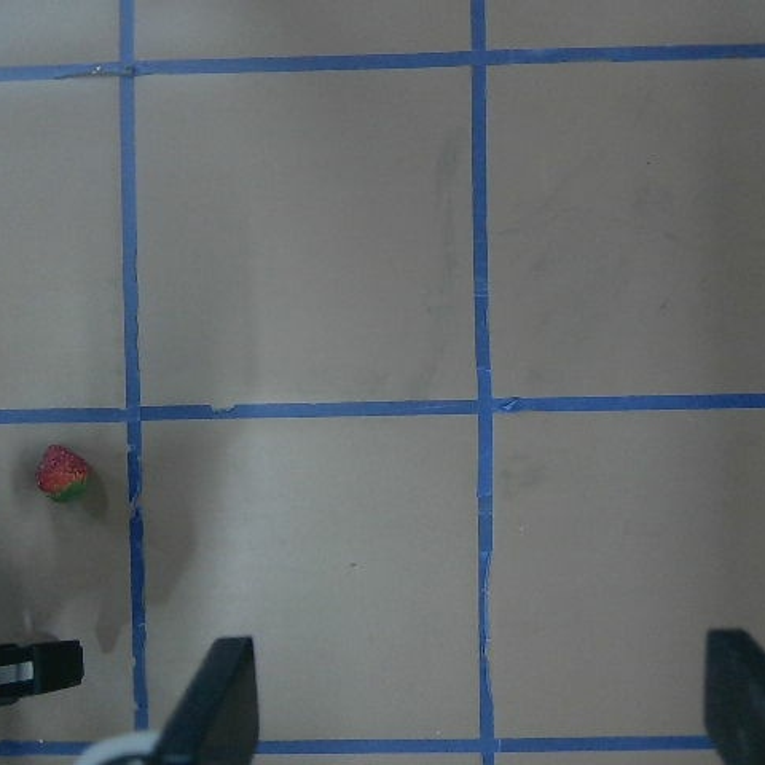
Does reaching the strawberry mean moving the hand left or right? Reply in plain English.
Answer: With respect to the fingers, the strawberry is located on the left.
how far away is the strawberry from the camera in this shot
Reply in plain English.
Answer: The distance from the camera to the strawberry is 48.7 centimetres.
